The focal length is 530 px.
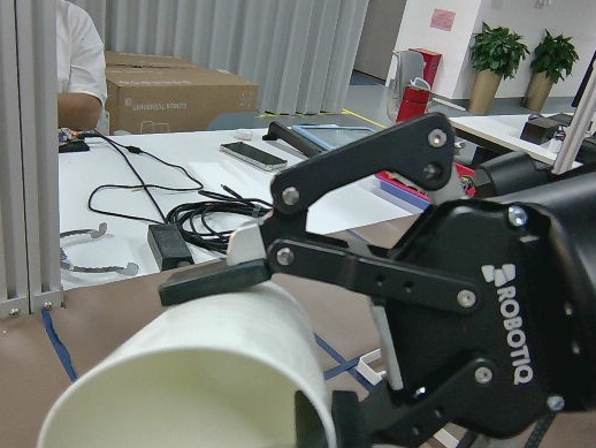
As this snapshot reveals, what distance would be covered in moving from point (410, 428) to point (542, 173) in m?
0.137

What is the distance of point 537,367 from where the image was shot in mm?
172

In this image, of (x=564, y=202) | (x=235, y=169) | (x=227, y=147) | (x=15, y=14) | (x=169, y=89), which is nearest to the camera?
(x=564, y=202)

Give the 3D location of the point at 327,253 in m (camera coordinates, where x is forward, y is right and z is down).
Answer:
(0.167, 0.009, 0.009)

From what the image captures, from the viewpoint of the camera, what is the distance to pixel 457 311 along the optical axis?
166 millimetres

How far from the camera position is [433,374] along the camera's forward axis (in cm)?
17.5

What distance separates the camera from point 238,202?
1030 millimetres

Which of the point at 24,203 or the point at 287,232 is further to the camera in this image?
the point at 24,203

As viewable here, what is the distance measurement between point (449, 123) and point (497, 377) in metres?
0.082

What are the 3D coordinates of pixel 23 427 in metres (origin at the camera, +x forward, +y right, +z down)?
(0.420, -0.219, 0.162)

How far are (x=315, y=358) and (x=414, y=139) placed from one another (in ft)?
0.246

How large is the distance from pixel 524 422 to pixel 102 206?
0.883 metres

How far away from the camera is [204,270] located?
0.179 m

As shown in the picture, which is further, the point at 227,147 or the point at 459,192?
the point at 227,147

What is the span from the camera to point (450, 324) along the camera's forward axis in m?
0.172

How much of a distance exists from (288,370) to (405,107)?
125.9cm

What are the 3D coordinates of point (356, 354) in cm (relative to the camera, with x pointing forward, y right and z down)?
(58.5, 6.4, 14.3)

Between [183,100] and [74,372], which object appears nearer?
[74,372]

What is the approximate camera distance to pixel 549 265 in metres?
0.161

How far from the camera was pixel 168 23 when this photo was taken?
11.851 ft

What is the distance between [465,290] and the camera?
16.5cm

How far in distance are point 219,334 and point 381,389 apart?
0.076m

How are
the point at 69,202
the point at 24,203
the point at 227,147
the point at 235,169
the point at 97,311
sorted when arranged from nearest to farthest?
the point at 24,203
the point at 97,311
the point at 69,202
the point at 235,169
the point at 227,147
